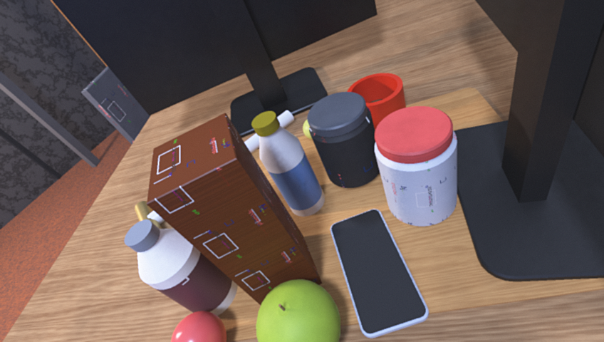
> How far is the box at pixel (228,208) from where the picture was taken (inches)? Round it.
10 in
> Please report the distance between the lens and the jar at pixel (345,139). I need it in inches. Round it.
15 in
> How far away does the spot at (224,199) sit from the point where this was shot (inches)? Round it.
9 in
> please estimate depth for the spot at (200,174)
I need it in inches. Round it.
9 in
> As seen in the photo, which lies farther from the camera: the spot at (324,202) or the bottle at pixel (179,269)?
The spot at (324,202)
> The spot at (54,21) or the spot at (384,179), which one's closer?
The spot at (384,179)
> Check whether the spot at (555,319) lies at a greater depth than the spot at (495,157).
No
